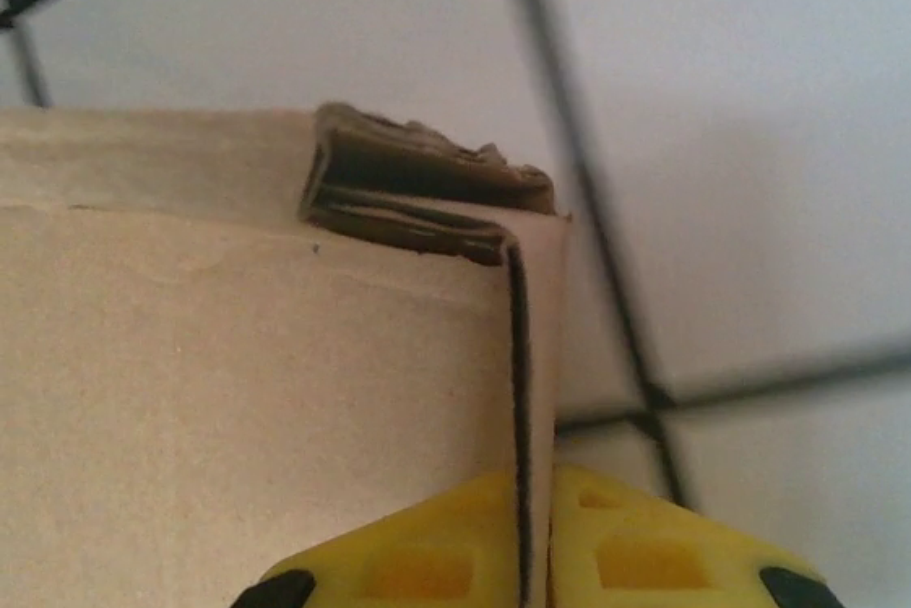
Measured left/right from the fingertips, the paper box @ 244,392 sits 5.0 centimetres left.
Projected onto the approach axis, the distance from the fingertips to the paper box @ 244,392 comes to 2.1 centimetres.
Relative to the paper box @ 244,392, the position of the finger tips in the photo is lower.
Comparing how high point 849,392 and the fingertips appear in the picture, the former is higher.
